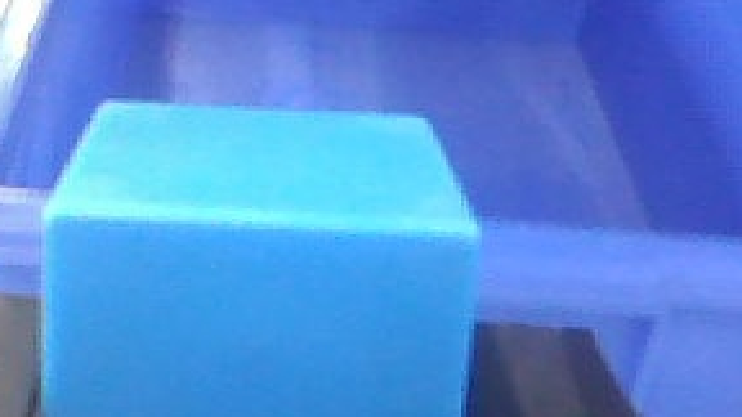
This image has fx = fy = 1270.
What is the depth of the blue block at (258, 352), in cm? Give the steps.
True size: about 3.3 cm
Opposite edges: (43, 341), (468, 364)
Apparent size = sqrt((468 - 43)^2 + (364 - 341)^2) = 426 px
Distance from the camera = focal length * true size / apparent size = 1270 * 3.3 / 426 = 9.8 cm
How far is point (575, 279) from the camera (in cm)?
40.9
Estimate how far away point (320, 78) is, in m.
0.82
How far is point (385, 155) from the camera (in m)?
0.11
